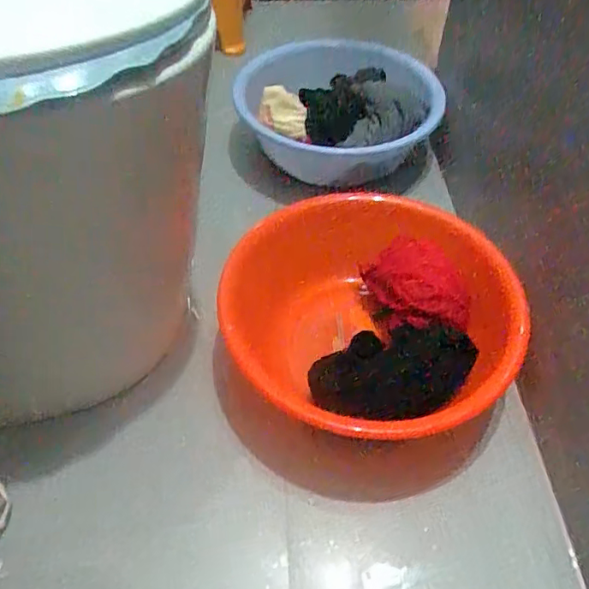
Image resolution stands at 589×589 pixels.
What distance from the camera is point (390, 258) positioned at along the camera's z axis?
727 millimetres

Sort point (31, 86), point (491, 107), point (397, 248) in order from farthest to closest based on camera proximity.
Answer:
1. point (491, 107)
2. point (397, 248)
3. point (31, 86)

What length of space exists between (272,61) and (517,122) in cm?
41.4

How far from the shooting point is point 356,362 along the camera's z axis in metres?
0.642

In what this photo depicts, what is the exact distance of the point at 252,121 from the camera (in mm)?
847

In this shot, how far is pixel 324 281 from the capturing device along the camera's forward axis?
30.48 inches

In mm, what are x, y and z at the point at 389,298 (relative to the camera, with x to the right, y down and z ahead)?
(123, 5, 722)

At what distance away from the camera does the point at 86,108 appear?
0.433m

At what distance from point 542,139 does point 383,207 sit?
0.351 meters

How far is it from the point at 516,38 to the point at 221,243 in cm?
53.8

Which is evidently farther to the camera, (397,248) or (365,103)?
(365,103)

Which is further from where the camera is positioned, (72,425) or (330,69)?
(330,69)

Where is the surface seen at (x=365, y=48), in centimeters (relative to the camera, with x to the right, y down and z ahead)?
(12.9, -44.8, 101.6)

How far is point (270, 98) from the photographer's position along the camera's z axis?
2.909 ft

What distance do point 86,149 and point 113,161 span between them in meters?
0.029

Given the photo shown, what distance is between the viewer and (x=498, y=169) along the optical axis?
0.957m

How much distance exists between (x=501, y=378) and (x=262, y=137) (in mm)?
508

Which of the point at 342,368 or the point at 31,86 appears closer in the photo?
the point at 31,86

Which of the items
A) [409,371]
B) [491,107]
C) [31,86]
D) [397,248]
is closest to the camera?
[31,86]

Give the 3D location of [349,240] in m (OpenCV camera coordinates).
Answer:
(0.076, -0.074, 0.762)

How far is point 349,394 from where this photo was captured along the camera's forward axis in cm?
64.2

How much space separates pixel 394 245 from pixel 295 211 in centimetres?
13.7

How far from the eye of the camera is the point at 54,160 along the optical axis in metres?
0.491
